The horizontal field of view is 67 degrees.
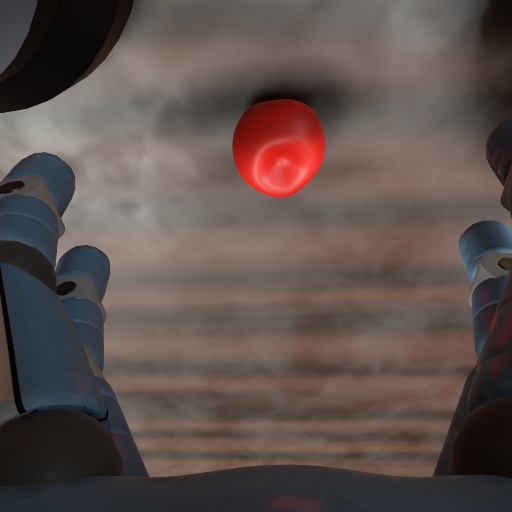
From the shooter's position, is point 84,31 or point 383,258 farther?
point 383,258

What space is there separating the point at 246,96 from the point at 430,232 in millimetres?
132

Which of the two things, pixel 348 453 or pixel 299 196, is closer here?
pixel 299 196

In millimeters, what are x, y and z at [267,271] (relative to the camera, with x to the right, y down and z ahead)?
(7, 10, 248)

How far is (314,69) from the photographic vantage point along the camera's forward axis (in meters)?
0.18

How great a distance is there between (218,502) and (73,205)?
220 millimetres

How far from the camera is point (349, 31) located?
0.546 feet

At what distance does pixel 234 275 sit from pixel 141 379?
14.0 cm

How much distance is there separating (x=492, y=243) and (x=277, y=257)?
13.2 centimetres

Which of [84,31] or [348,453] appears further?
[348,453]

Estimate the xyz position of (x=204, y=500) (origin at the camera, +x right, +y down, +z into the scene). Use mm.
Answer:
(-5, 22, 34)

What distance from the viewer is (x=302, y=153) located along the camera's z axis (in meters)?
0.16

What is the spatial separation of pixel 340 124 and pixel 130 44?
4.08 inches

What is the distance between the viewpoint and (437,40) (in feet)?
0.55

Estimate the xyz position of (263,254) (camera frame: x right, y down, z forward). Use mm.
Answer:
(5, -1, 240)

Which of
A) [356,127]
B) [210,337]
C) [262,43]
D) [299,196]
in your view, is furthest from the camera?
[210,337]

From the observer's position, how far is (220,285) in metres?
0.26

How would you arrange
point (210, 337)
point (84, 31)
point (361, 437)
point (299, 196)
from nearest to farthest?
1. point (84, 31)
2. point (299, 196)
3. point (210, 337)
4. point (361, 437)

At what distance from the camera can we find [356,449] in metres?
0.38

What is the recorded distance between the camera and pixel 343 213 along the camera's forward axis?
0.22m

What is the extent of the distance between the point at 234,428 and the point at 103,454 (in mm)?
345

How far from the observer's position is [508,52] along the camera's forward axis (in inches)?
6.69

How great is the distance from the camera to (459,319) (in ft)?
0.89
